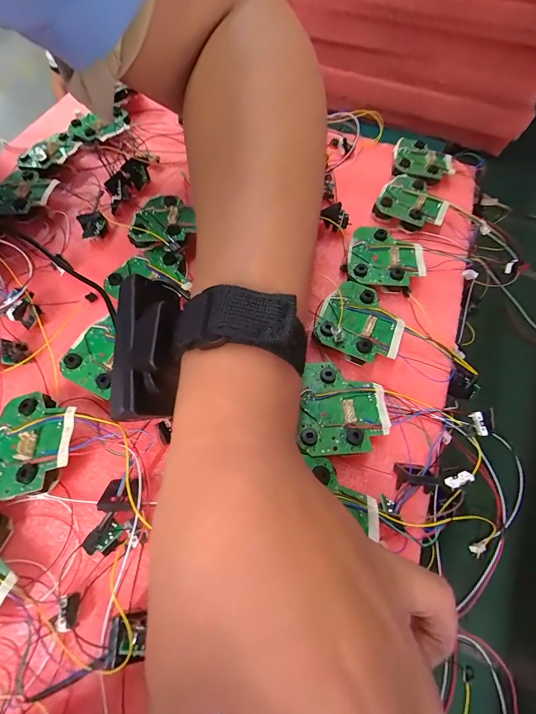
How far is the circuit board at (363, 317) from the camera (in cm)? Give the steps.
Endpoints: (318, 307), (398, 349)
True span ≈ 5.8 cm
Span in the image = √((398 − 318)² + (349 − 307)²) = 90 px
Focal length ≈ 330 px
Depth = focal length × true span ÷ span in the image = 330 × 5.8 ÷ 90 = 21.3 cm
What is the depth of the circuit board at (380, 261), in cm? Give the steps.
Endpoints: (344, 265), (426, 266)
True span ≈ 5.9 cm
Span in the image = √((426 − 344)² + (266 − 265)²) = 82 px
Depth = focal length × true span ÷ span in the image = 330 × 5.9 ÷ 82 = 23.7 cm
